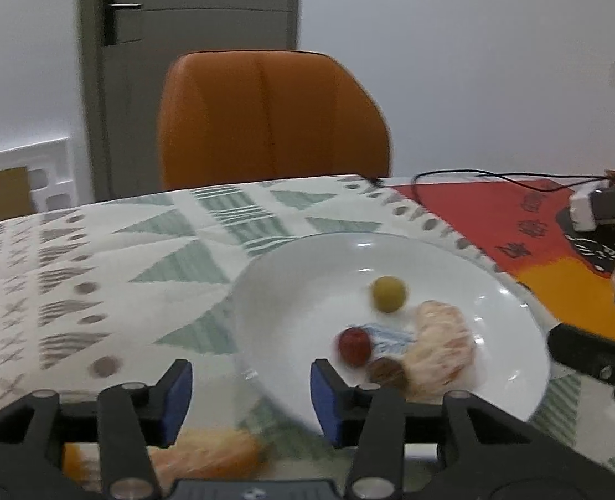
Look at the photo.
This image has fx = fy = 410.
How far away from the viewer does the green-yellow round fruit seen at (388, 293) sit?
A. 291 mm B. 1006 mm C. 541 mm
=> A
How far away from the viewer does the red round fruit seen at (354, 345) sit?
A. 1126 mm B. 522 mm C. 242 mm D. 2426 mm
=> C
How far away from the viewer does the white plate seen at (501, 293) sit?
A. 609 mm B. 283 mm
=> B
How far away from the viewer does the small brown fruit seen at (387, 372) sit?
A. 220 mm B. 137 mm
=> A
How far away from the viewer does the pale netted fruit seen at (443, 347) sit?
A. 433 mm B. 247 mm
=> B
How far away from the viewer does the orange chair seen at (274, 123) sit?
A. 769 mm B. 469 mm
=> A
